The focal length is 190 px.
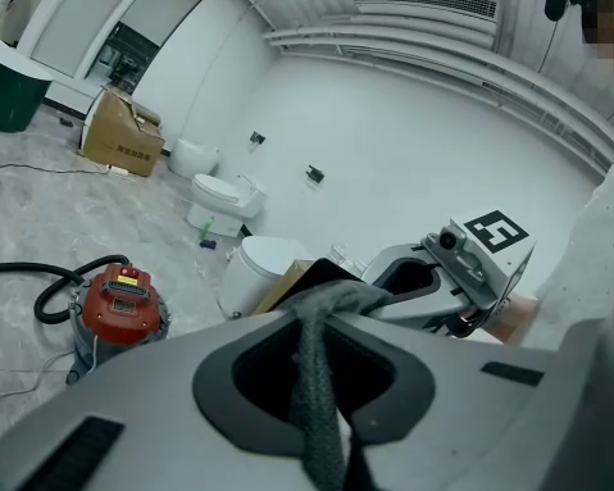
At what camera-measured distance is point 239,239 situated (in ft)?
6.99

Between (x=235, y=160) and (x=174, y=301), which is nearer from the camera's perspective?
(x=174, y=301)

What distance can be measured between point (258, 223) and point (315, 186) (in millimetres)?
812

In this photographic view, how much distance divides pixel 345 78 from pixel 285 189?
1518 mm

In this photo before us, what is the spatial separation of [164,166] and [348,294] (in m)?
3.11

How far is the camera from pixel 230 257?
1.68 m

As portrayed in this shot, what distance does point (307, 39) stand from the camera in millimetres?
1692

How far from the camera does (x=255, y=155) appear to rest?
2.32 metres

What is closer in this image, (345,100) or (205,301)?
(205,301)

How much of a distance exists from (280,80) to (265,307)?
3.07 m

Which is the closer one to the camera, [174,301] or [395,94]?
[174,301]

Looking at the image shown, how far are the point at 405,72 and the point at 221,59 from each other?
2.62 m

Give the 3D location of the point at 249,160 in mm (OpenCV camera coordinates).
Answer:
(-781, -1123, 2371)

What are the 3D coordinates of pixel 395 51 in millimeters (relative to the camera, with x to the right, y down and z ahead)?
(928, -1938, 1286)

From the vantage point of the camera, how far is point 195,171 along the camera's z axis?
237.6 cm

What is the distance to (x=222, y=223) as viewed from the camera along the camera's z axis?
6.120ft

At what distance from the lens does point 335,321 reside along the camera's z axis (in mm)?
103

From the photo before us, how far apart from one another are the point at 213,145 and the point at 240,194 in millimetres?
1736

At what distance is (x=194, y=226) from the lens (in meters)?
1.70

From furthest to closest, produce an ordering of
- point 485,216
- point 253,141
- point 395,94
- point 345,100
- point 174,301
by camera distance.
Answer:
point 253,141 > point 345,100 > point 395,94 > point 174,301 > point 485,216

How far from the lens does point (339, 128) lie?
69.37 inches

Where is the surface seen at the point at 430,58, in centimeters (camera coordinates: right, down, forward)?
(108.8, -156.9, 103.1)

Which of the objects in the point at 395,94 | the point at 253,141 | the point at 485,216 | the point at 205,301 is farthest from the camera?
the point at 253,141
